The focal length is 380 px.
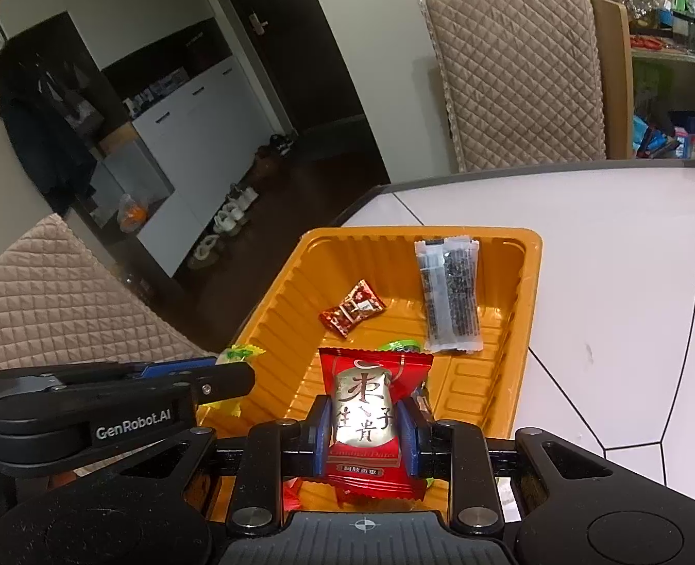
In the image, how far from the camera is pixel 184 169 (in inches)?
82.06

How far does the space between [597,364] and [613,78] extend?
825 mm

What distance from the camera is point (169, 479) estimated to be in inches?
2.45

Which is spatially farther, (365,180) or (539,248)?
(365,180)

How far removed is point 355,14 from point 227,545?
1.30m

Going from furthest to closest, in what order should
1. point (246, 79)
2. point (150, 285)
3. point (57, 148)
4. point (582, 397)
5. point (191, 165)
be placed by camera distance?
1. point (246, 79)
2. point (191, 165)
3. point (150, 285)
4. point (57, 148)
5. point (582, 397)

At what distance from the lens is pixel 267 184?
2.57m

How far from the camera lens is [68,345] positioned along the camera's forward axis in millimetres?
650

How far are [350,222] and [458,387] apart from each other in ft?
0.89

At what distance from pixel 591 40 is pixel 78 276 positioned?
130.7 centimetres

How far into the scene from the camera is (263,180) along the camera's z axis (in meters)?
2.62

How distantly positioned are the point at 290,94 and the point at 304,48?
0.43 metres

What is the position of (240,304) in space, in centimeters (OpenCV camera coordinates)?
(-49.4, 9.9, 173.5)

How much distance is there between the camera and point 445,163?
133.9cm

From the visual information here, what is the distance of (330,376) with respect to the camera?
0.476ft

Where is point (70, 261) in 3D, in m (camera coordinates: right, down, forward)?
(-0.592, -0.058, 0.668)

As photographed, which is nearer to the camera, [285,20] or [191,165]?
[191,165]

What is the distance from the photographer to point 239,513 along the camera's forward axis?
0.06 metres

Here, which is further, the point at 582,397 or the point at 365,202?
the point at 365,202

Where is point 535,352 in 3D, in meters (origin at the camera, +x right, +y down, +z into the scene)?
(0.146, 0.053, 0.271)

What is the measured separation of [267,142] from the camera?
2858 mm

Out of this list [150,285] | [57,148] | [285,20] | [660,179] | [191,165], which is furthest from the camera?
[285,20]

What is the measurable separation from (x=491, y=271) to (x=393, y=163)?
119.9 cm
